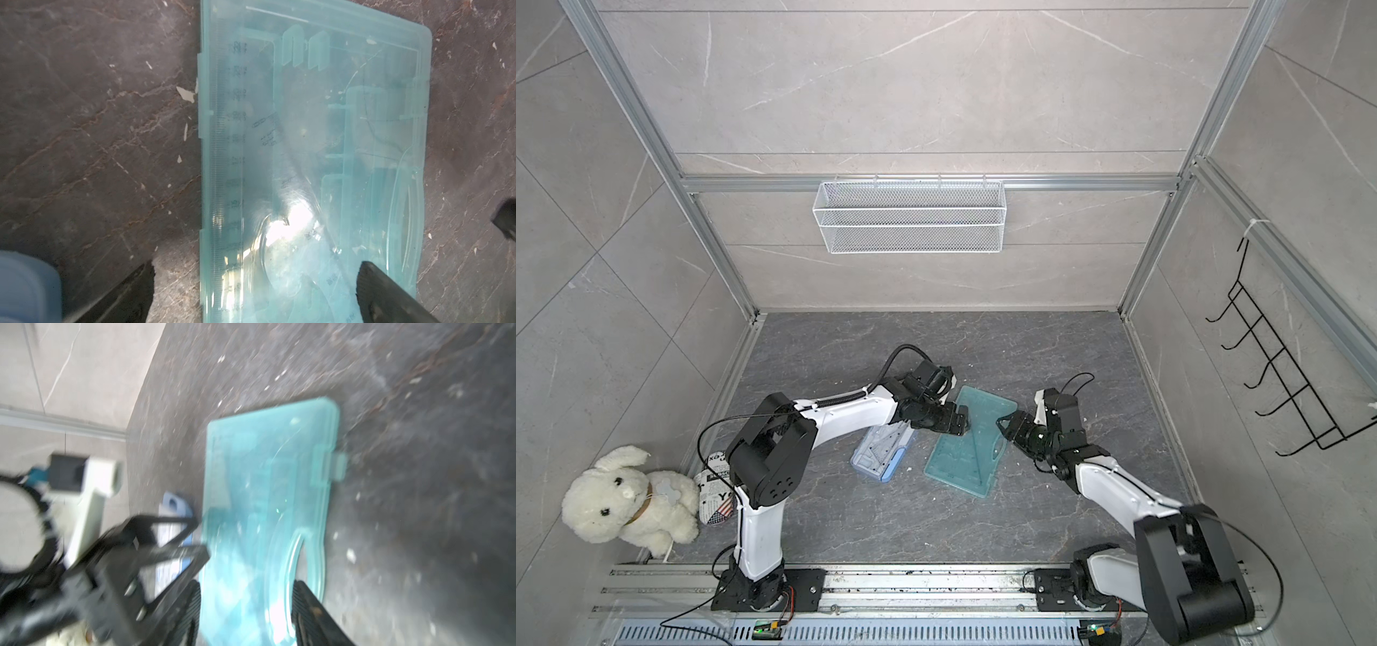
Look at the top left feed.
How far from the case at (315, 121) is the ruler at (230, 171)? Use millimeters. Roughly is fine. Answer in JSON. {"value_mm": 60}
Is the gap between the camera and the spot at (57, 258) smaller than 210 millimeters? Answer in JSON. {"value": true}
Find the distance between the ruler at (230, 171) and the camera. Use millimeters. Roughly is fine. Answer in JSON. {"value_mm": 115}
The case at (315, 121) is how far from the camera? Use millimeters. Roughly is fine. Answer in JSON. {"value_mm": 132}
Which lies at the greater depth: the spot at (275, 81) or the spot at (450, 68)? Answer in JSON. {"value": "spot at (450, 68)"}
How far into the scene is the spot at (143, 315), counting from the camera? Use millimeters. Roughly is fine. Answer in JSON. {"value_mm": 89}
How far back from the spot at (157, 314) is the spot at (389, 187) along the optical axis? Use millimeters. Roughly is fine. Answer in JSON. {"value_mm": 54}
Distance of the spot at (272, 74) from the lens? Use millimeters. Roughly is fine. Answer in JSON. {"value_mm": 118}
